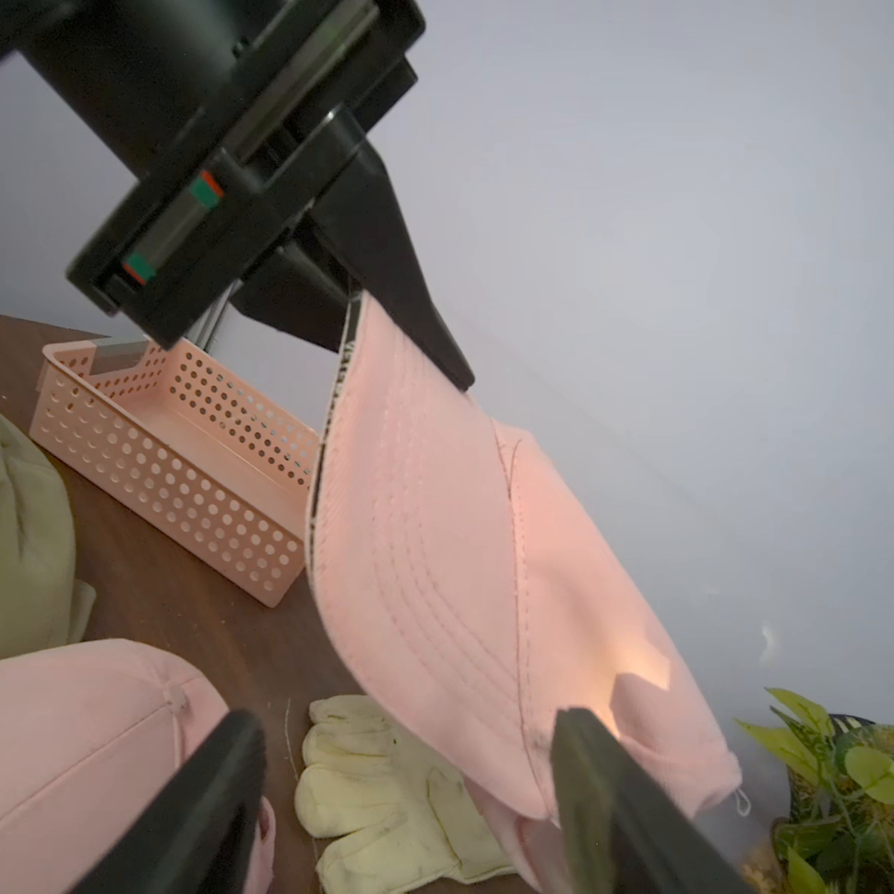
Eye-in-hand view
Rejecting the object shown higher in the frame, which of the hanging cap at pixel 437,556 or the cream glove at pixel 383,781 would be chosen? The cream glove.
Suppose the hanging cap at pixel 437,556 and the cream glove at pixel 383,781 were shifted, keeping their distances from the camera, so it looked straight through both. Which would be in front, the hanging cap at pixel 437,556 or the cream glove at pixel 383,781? The hanging cap.
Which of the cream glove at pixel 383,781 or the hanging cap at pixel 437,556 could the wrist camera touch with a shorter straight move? The hanging cap.
